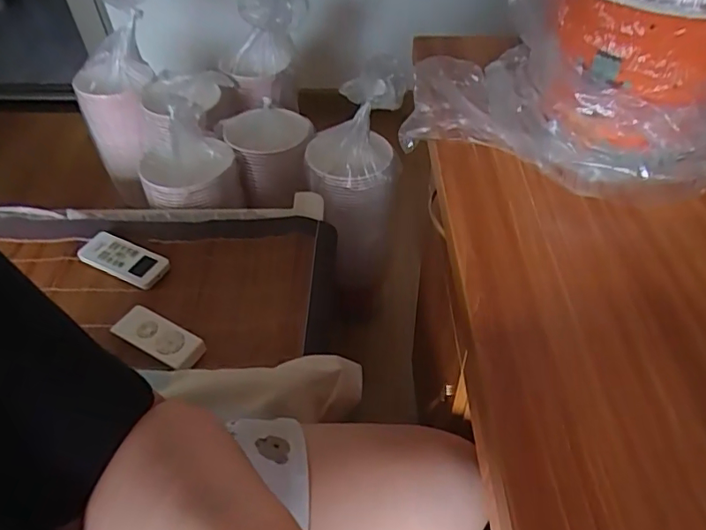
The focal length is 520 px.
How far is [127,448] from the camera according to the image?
0.311 metres

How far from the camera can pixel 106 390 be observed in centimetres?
32.7

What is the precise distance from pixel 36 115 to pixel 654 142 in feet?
5.592

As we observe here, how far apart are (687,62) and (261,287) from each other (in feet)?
1.852

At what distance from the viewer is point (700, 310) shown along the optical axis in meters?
0.313

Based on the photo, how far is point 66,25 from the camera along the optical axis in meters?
2.134

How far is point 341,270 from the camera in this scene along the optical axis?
1082 millimetres

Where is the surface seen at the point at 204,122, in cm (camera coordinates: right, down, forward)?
(-27.0, -26.1, 98.6)

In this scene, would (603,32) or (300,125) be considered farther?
(300,125)

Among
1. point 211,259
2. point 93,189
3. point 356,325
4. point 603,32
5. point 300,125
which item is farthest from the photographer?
point 93,189

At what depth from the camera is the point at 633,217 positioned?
372mm

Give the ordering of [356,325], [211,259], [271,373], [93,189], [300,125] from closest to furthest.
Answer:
[271,373] < [211,259] < [300,125] < [356,325] < [93,189]

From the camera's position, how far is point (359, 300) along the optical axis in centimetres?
111.9

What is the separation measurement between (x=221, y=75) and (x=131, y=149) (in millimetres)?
238

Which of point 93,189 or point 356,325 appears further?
point 93,189

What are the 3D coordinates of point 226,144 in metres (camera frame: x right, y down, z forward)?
(-0.225, -0.216, 0.959)

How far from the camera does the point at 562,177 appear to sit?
38.8 centimetres

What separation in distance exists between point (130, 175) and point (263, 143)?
0.356 meters

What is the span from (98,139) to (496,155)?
0.977 metres

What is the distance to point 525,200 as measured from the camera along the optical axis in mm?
390

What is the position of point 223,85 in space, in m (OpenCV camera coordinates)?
(-0.260, -0.364, 1.087)

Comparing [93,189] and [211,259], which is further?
[93,189]

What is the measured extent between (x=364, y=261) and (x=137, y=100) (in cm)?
53.6
